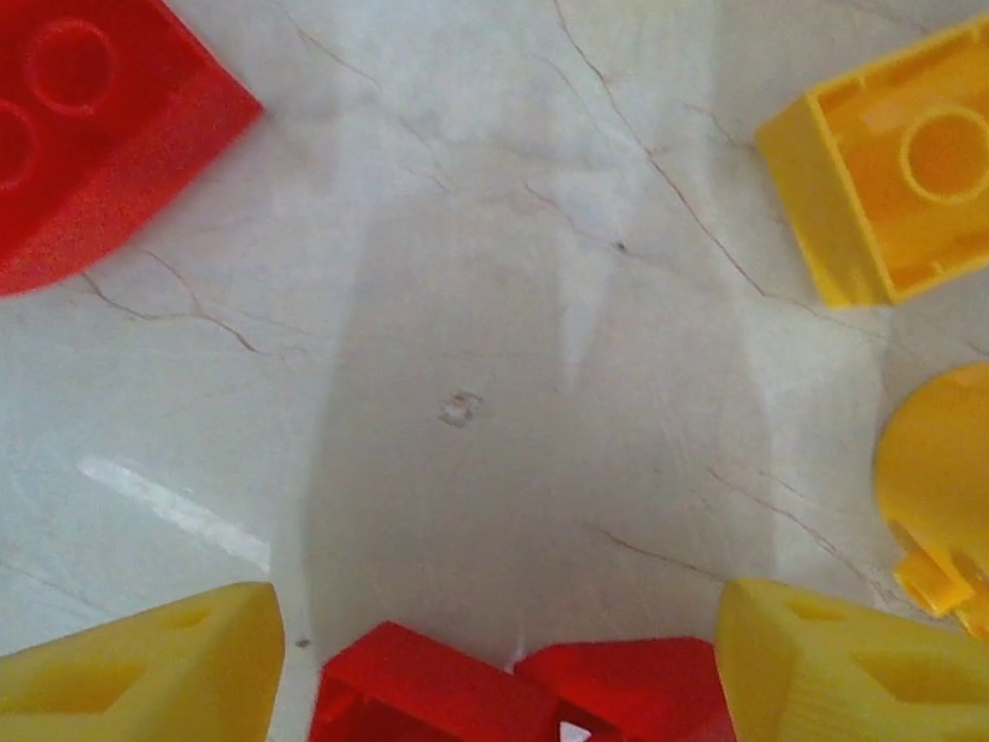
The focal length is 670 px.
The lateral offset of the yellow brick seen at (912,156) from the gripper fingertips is 5.8 centimeters to the right.
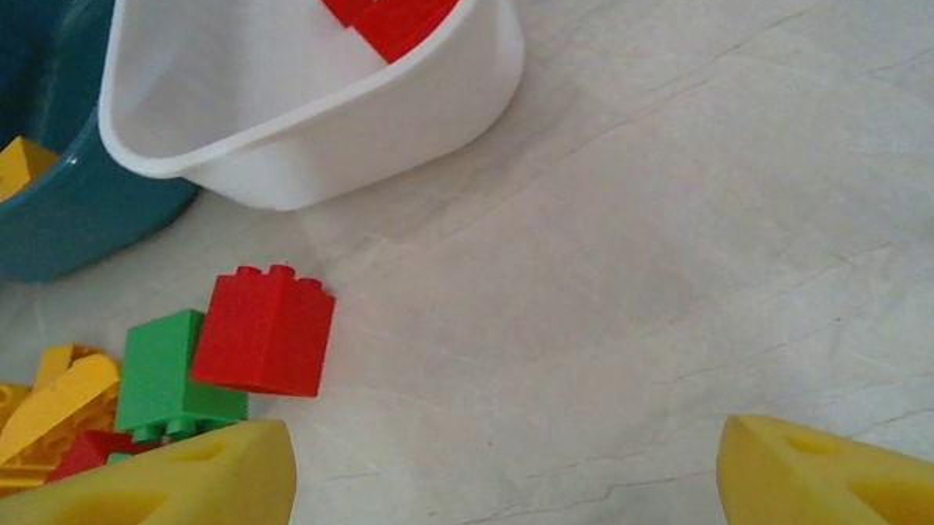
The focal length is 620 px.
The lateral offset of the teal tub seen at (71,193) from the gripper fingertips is 17.1 centimeters to the left.
